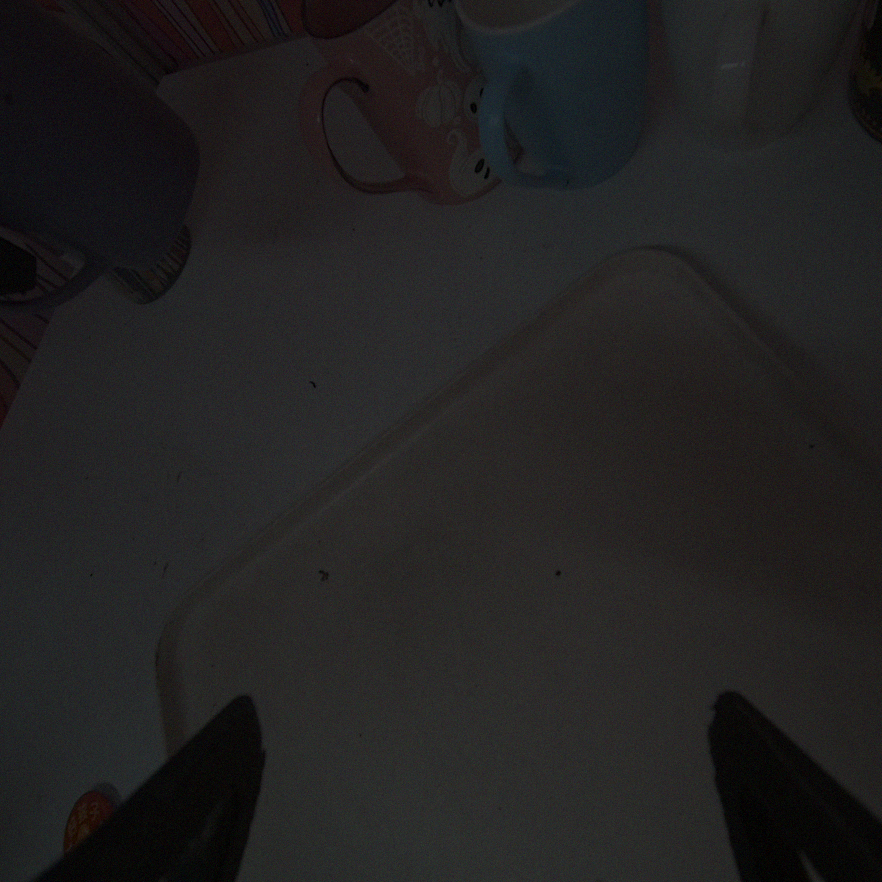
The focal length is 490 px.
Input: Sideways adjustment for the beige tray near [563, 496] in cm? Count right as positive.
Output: 4.6
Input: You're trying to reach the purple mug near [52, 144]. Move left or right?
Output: left
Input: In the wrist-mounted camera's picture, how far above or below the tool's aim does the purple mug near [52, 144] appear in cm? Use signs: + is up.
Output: 9.8
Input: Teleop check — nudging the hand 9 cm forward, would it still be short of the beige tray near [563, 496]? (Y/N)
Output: Y
